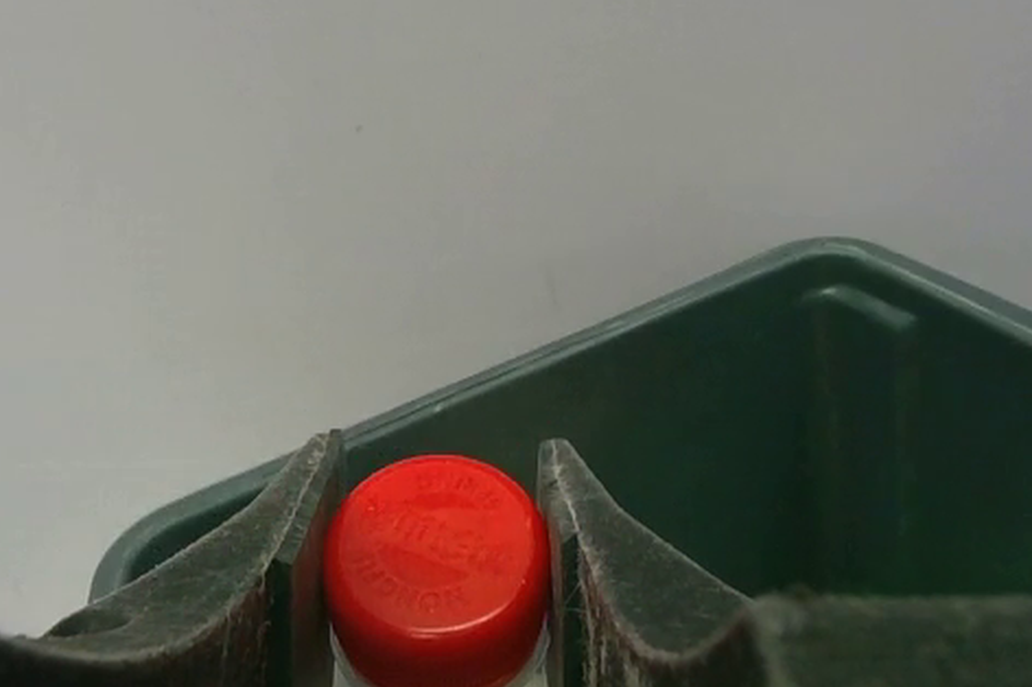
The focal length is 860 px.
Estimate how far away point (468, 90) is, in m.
0.31
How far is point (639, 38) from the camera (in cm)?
29.0
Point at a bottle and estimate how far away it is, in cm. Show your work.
Position in the image: (416, 576)
Opposite edges: (337, 660), (543, 660)
Apparent span = 543 - 337 = 206 px
Physical span ≈ 2.7 cm
Distance = focal length · physical span / apparent span = 860 · 2.7 / 206 = 11.3 cm
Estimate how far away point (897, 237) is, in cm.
30.8
